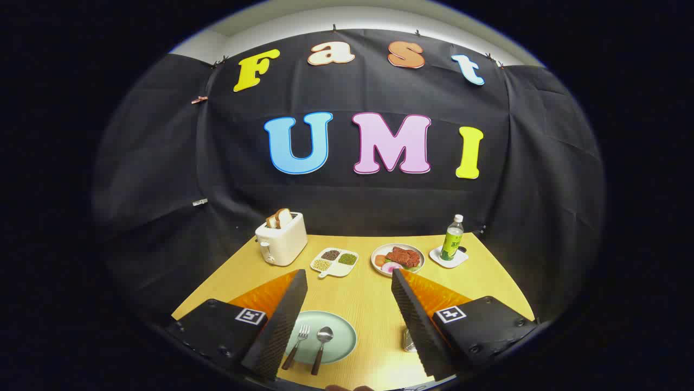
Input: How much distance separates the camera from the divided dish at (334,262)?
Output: 629 millimeters
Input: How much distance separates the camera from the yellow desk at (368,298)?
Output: 457 millimeters
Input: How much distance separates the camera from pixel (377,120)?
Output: 678 millimeters
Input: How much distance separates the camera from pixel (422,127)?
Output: 678 millimeters
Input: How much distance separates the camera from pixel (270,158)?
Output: 768 millimeters
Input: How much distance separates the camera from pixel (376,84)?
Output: 613 millimeters
